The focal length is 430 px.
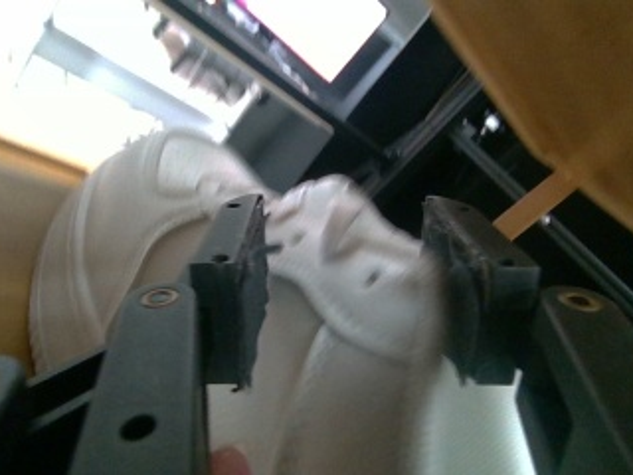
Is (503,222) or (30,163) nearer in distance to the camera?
(30,163)

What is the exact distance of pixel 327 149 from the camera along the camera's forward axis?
5.733 feet

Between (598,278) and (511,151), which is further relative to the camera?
(511,151)

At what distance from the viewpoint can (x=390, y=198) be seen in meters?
1.598

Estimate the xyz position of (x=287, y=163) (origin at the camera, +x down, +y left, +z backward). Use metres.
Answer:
(-0.322, 0.124, -1.868)

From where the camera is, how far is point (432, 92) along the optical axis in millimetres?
1612

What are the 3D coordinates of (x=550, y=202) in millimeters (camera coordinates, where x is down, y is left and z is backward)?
(-28, -192, -349)

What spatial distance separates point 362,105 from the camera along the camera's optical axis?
1.725 meters

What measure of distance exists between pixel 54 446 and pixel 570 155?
312 millimetres

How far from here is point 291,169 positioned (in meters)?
1.845

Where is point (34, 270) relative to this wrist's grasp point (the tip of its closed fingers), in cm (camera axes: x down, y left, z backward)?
(1.7, 10.9, -5.0)

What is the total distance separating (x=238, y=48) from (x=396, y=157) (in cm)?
73.3

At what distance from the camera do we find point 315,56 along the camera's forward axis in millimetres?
1790

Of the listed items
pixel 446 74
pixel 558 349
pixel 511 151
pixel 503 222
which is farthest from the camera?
pixel 446 74

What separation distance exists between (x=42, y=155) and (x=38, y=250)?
5.8 centimetres

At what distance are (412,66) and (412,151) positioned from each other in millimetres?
370

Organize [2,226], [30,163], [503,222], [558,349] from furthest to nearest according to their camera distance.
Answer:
[503,222], [30,163], [2,226], [558,349]

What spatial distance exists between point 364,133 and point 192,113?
72.4 centimetres

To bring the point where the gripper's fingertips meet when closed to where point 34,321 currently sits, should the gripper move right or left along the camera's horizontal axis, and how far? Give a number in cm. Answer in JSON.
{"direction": "left", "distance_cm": 9.8}

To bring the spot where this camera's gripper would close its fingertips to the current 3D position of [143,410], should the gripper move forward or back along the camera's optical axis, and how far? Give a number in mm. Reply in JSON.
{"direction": "back", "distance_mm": 53}

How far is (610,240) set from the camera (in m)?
1.077

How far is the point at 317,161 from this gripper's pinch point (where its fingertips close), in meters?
1.702

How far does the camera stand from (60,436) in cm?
6.0

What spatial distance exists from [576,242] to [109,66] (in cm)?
161.8

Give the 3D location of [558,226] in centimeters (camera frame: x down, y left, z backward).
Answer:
(-2.9, -65.5, -115.1)

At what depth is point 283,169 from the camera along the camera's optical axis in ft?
6.173

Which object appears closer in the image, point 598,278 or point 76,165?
point 76,165
